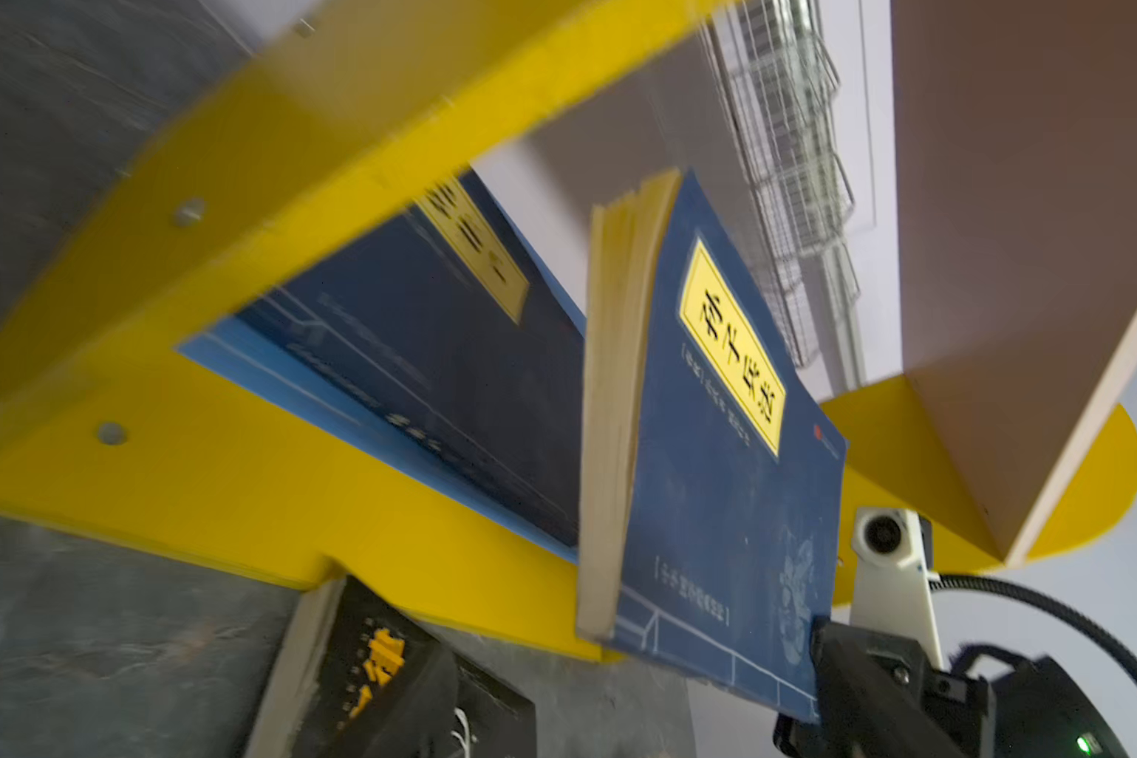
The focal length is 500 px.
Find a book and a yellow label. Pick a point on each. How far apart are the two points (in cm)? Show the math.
Book: pixel (714, 449), depth: about 15.0 cm
Yellow label: pixel (714, 317), depth: about 15.7 cm
Gap across the image: about 3.8 cm
Depth gap = 15.7 - 15.0 = 0.7 cm
Distance = sqrt(gap across the image^2 + depth gap^2) = sqrt(3.8^2 + 0.7^2) = 3.9 cm
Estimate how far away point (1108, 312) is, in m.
0.19
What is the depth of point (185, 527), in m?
0.23
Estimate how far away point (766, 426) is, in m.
0.19
